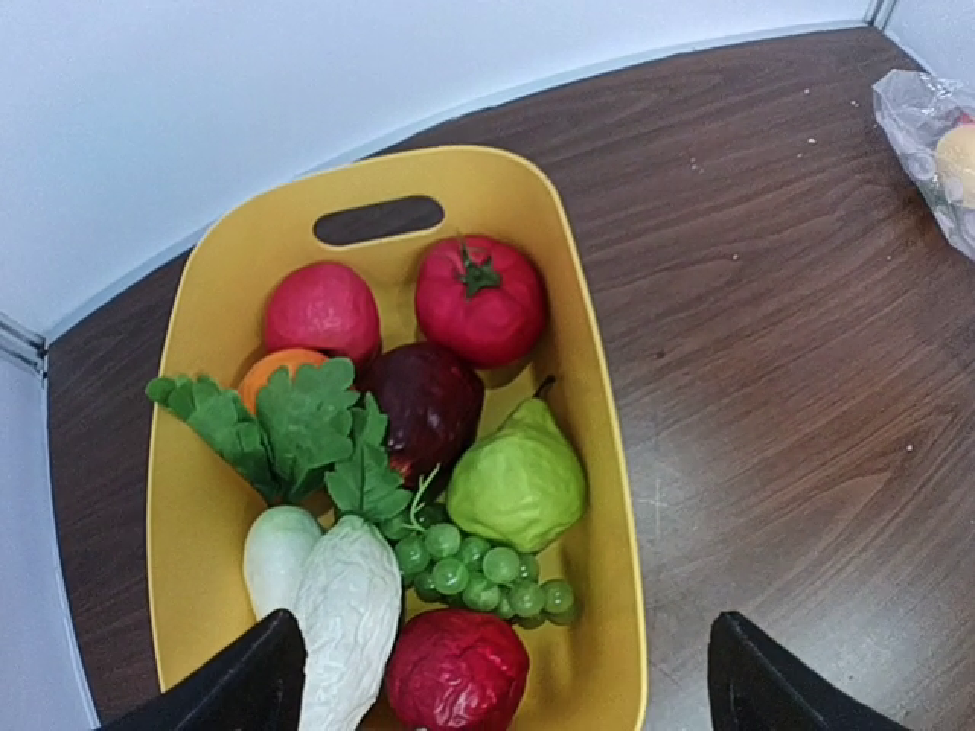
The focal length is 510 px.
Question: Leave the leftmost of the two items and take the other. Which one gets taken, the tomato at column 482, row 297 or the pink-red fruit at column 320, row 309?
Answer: The tomato.

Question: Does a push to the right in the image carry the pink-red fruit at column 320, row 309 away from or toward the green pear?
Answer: Toward.

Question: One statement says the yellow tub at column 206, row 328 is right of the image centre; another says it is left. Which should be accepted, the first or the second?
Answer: The second.

